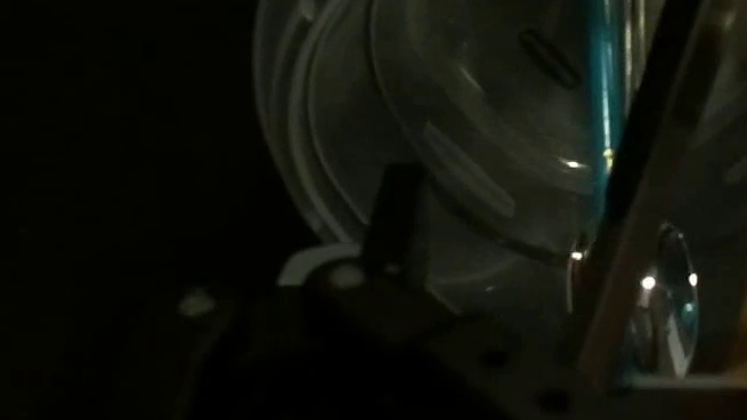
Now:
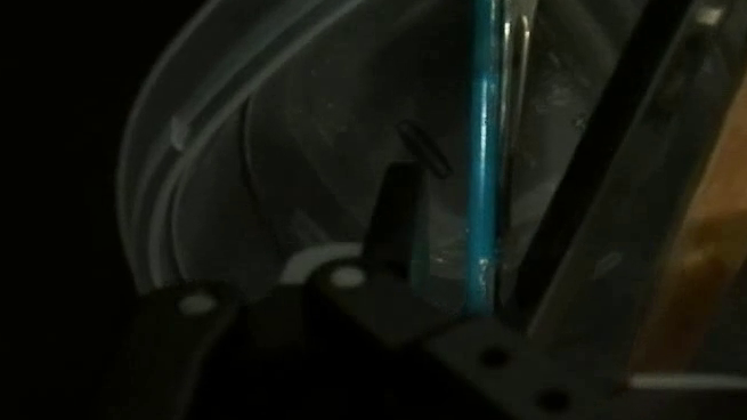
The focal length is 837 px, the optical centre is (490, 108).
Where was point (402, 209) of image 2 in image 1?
on the gripper
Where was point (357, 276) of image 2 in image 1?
on the gripper
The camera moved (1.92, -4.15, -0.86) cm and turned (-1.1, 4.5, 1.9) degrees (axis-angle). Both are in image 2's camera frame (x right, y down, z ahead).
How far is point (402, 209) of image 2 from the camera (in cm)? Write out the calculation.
Same point in image 1: it moves with the camera, so can't triangulate
Depth ≈ 13.6 cm
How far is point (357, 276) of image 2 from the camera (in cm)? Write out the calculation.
Same point in image 1: it moves with the camera, so can't triangulate
Depth ≈ 11.5 cm
